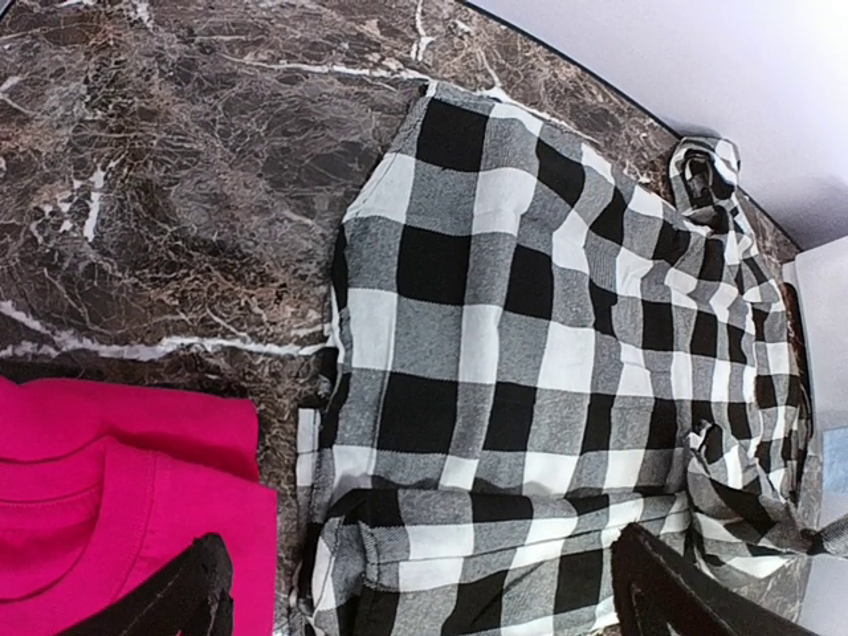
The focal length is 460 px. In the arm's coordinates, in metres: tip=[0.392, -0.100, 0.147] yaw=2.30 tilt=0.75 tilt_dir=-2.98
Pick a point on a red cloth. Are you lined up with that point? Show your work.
Red cloth: pixel (96, 517)
Going straight down, the gripper lands at: (304, 480)
Offset right in the image: about -0.093 m
Offset up in the image: about -0.011 m
Image right, in the arm's axes = (cos(yaw), sin(yaw)) = (cos(2.30), sin(2.30)) = (-0.666, 0.746)
Image up, in the arm's axes = (-sin(yaw), cos(yaw)) = (-0.746, -0.666)
Move = offset right * image right + offset up * image up = -0.093 * (-0.666, 0.746) + (-0.011) * (-0.746, -0.666) = (0.070, -0.062) m
New position = tip + move = (0.392, -0.100) + (0.070, -0.062) = (0.462, -0.162) m
Distance to move = sqrt(0.070^2 + (-0.062)^2) = 0.094 m
Lined up (within 0.02 m)? 0.094 >= 0.02, so no
